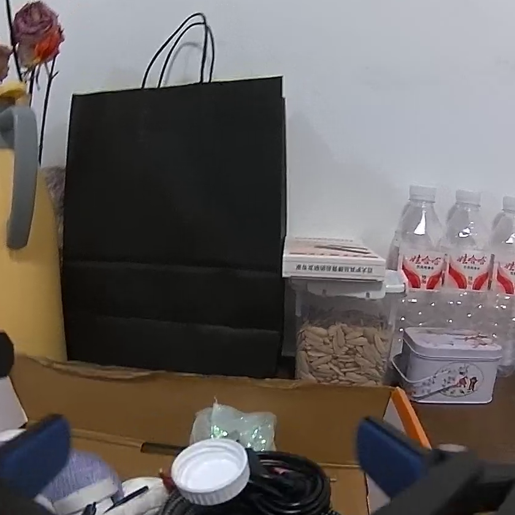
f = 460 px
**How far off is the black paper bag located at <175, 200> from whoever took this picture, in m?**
about 0.479 meters

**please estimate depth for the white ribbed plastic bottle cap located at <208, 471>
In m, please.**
about 0.168 meters

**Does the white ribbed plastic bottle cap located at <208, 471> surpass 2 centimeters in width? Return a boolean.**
true

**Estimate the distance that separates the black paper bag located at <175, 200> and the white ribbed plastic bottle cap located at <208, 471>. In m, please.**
about 0.361 meters

